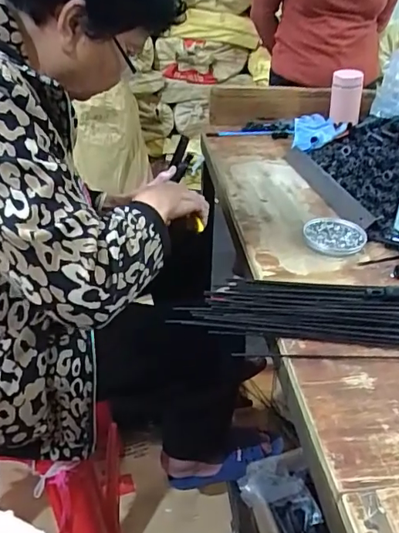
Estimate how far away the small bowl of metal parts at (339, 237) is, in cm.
74.5
